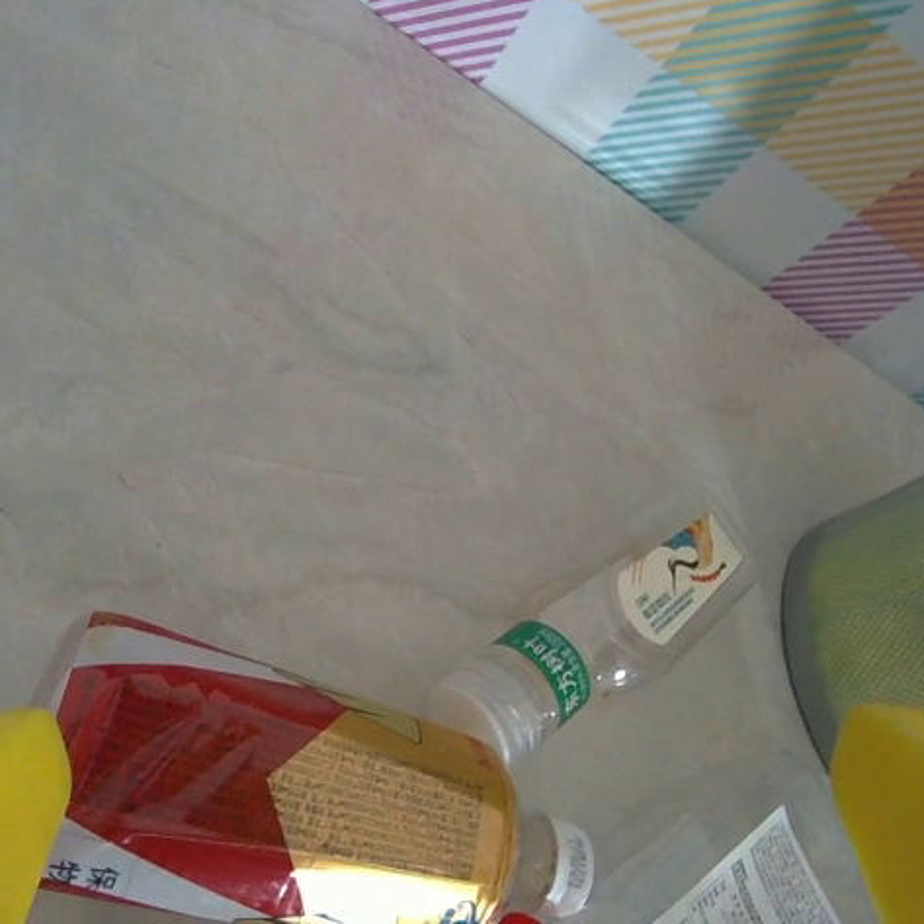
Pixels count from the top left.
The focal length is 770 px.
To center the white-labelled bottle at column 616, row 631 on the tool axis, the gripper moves 2.6 inches to the right and 4.6 inches down.
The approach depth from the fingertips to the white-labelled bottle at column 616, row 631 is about 6.5 inches.
